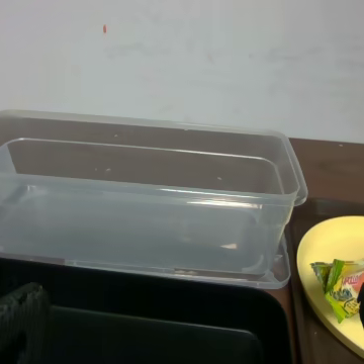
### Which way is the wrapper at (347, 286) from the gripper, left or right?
Should be right.

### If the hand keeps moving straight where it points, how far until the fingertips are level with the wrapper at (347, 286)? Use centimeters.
13.4 centimeters ahead.

